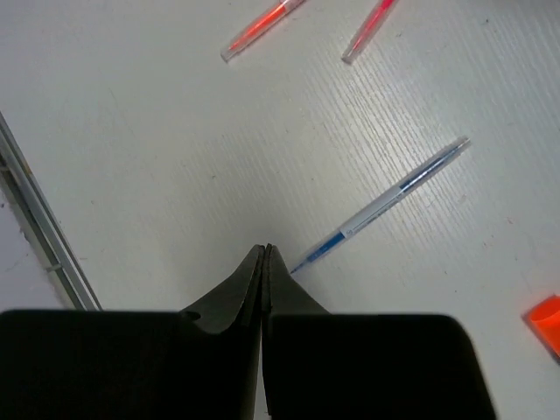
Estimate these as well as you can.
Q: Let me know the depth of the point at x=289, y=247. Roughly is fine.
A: Looks like 245 millimeters.
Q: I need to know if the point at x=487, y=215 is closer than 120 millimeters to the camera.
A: No.
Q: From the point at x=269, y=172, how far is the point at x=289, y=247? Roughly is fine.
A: Roughly 55 millimeters in a straight line.
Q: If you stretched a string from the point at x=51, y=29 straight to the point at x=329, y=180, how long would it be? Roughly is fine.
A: It's about 246 millimeters.
